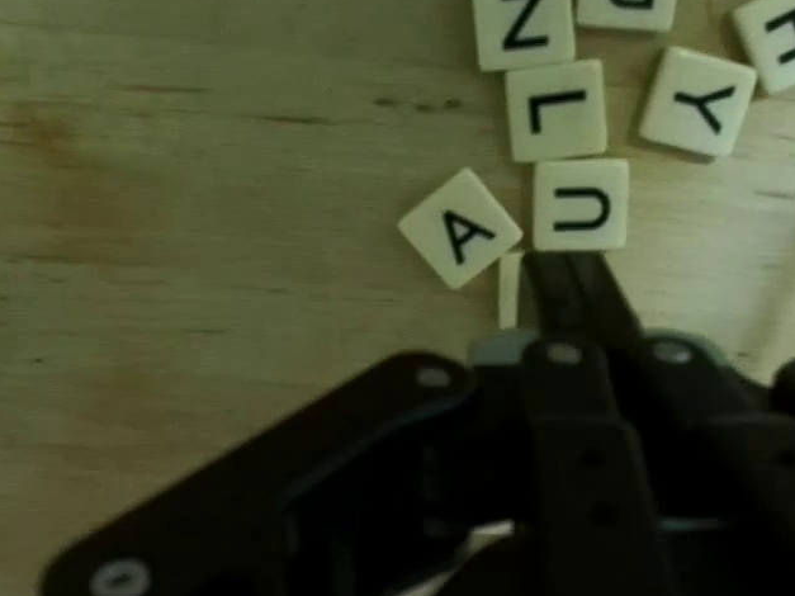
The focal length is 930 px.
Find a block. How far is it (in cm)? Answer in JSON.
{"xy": [459, 227], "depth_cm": 18.8}
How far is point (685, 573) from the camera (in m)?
0.088
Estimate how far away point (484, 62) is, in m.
0.180
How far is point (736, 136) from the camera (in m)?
0.185
